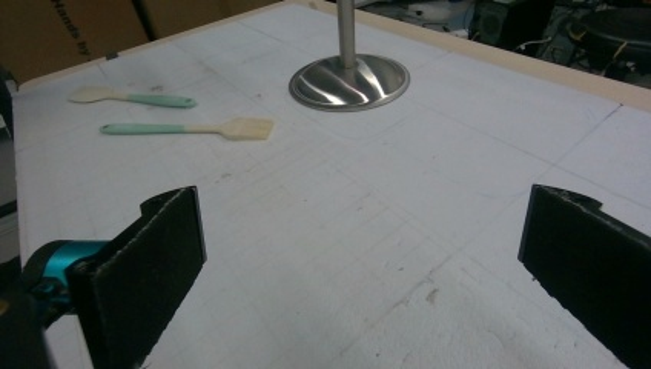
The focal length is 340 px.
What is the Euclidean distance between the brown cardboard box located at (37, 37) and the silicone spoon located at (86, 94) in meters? approx 1.306 m
